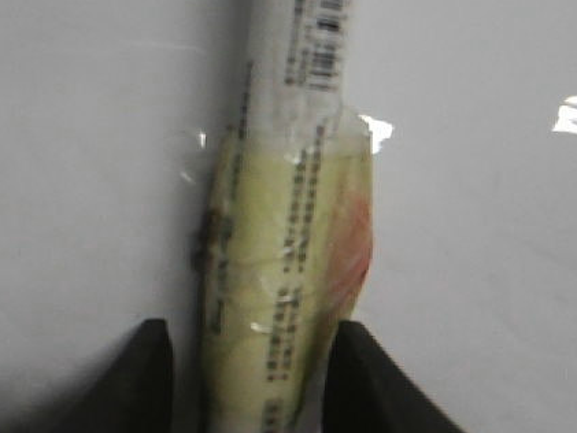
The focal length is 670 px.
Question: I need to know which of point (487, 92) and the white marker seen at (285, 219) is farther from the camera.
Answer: point (487, 92)

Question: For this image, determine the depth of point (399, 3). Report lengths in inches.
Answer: around 4.7 inches

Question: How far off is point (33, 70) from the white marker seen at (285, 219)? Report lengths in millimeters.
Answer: around 53 millimeters

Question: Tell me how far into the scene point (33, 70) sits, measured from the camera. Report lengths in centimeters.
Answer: around 11.5 centimeters

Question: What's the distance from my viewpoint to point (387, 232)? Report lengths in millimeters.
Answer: around 129 millimeters

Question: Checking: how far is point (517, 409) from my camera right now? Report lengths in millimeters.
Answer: around 139 millimeters

